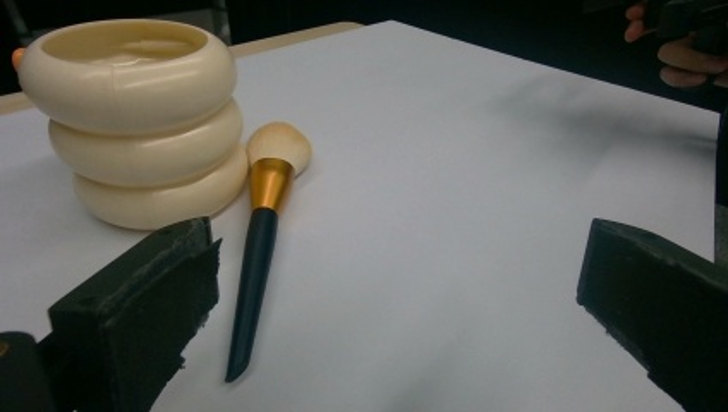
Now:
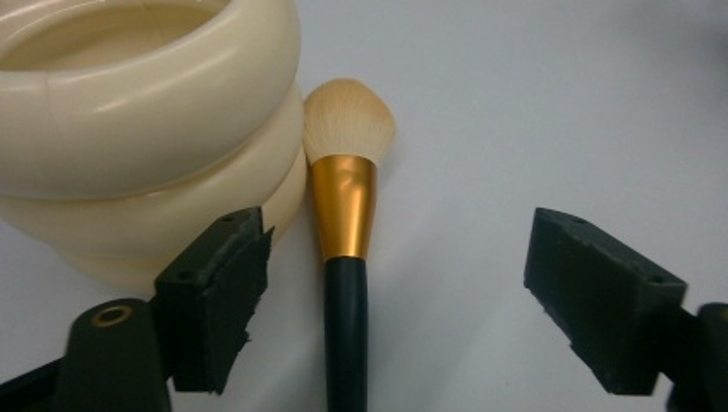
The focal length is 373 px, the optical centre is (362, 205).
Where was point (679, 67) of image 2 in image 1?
[530, 128]
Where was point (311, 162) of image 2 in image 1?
[251, 163]
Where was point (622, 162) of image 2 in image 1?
[477, 176]
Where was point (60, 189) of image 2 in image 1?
[105, 125]
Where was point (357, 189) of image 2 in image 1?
[279, 175]
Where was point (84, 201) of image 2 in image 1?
[113, 139]
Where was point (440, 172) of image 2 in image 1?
[344, 180]
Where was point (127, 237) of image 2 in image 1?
[131, 165]
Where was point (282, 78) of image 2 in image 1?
[222, 90]
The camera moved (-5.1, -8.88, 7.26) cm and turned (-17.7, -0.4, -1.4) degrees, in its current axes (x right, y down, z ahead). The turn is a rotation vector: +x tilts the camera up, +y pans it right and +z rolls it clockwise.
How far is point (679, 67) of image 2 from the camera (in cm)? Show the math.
Same point in image 1: (530, 128)
Lens distortion: small
With the camera's turn undone = (530, 128) rotated by (17.7, 0.4, 1.4) degrees = (557, 0)
Disparity in x = 557 - 679 = -122 px
Pixels from centre = 557 - 362 = 195 px
Depth = (focal length * move right - pixels from centre * move ahead) / disparity = (373 * (-5.1) - 195 * 7.26) / (-122) = (-1902.3 - 1415.7) / (-122) = -3318 / (-122) = 27.2 cm
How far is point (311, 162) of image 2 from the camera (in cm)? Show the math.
Same point in image 1: (251, 163)
Lens distortion: small
With the camera's turn undone = (251, 163) rotated by (17.7, 0.4, 1.4) degrees = (247, 35)
Disparity in y = 35 - 162 = -127 px
Pixels from centre = 35 - 205 = -170 px
Depth = (focal length * move down - pixels from centre * move ahead) / disparity = (373 * (-8.88) - (-170) * 7.26) / (-127) = (-3312.24 - (-1234.2)) / (-127) = -2078.04 / (-127) = 16.4 cm
